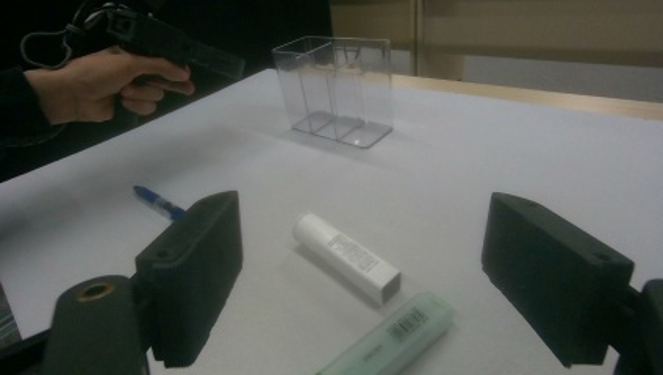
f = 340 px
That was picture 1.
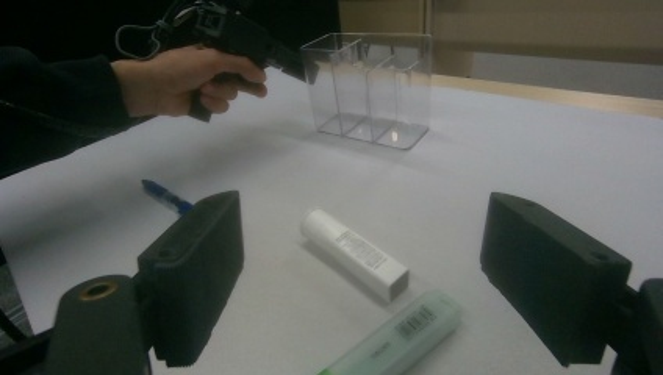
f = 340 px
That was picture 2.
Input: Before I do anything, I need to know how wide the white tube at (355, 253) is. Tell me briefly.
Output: Around 2.3 centimeters, I'd say.
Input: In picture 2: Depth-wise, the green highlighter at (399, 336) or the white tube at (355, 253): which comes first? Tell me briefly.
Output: Closer: the green highlighter
